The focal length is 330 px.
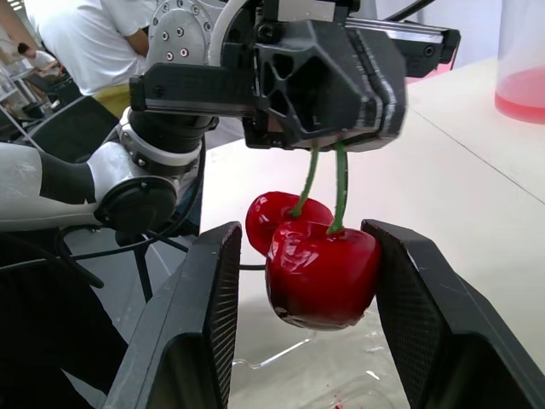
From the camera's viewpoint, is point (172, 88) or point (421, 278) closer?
point (421, 278)

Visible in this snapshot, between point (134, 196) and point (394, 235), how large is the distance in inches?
8.60

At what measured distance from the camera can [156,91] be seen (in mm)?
131

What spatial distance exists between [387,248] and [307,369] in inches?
9.03

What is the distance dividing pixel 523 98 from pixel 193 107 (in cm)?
50.7

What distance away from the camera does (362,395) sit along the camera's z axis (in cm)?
24.6

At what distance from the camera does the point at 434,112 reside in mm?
543

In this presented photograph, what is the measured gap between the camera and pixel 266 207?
102mm

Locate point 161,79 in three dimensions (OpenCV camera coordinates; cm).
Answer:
(-4.4, -4.9, 12.9)

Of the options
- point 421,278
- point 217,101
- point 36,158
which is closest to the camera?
point 421,278

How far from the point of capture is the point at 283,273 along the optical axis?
78mm

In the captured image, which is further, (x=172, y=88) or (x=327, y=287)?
(x=172, y=88)

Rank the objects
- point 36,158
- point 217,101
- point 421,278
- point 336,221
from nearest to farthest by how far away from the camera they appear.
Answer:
point 421,278
point 336,221
point 217,101
point 36,158

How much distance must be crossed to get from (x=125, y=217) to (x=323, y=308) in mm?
227

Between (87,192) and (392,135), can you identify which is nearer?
(392,135)

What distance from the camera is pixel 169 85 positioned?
0.13 m

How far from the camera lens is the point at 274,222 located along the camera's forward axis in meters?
0.10

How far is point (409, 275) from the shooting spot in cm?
7.0

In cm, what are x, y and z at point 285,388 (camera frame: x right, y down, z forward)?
(0.9, 14.8, 26.8)

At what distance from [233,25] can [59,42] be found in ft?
4.32

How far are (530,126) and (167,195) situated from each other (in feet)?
1.56

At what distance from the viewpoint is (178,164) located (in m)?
0.26

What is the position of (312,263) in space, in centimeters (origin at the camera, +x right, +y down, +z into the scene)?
(0.9, 1.3, 7.6)
